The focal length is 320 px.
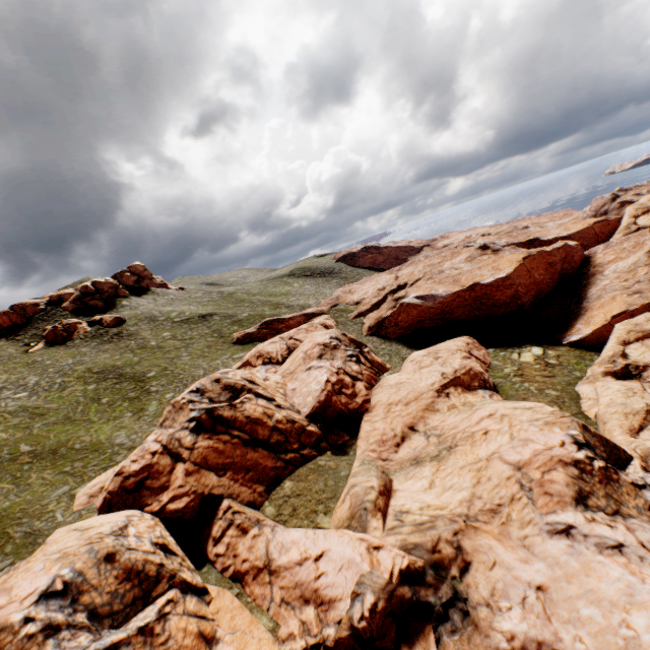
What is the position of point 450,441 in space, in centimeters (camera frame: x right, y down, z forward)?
(967, 896, 2505)

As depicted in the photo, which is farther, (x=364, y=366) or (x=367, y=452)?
(x=364, y=366)

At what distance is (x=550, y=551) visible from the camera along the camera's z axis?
16.0 meters

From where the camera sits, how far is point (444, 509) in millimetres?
20141

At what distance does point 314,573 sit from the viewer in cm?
1833

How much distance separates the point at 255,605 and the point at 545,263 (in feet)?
188

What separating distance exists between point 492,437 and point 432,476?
197 inches

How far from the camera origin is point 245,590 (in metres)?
19.2

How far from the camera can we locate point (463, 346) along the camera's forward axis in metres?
40.3

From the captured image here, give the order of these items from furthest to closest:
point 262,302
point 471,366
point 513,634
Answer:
point 262,302, point 471,366, point 513,634

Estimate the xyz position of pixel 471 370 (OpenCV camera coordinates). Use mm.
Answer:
(15014, 4624, 33250)

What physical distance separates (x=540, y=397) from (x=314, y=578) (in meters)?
27.7

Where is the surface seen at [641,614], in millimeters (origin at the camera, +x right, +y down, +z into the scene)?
(12373, 11341, 12711)

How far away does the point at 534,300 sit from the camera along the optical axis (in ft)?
174

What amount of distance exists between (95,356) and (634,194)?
118m

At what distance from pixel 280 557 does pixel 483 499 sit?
12.9 meters

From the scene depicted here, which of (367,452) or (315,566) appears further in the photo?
(367,452)

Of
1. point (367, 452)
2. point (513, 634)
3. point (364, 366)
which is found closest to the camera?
point (513, 634)

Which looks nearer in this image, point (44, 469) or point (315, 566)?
point (315, 566)

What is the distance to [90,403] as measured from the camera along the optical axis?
39031mm

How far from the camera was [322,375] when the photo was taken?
33344 millimetres

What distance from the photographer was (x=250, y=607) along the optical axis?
18.3 m

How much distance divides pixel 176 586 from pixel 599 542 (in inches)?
826
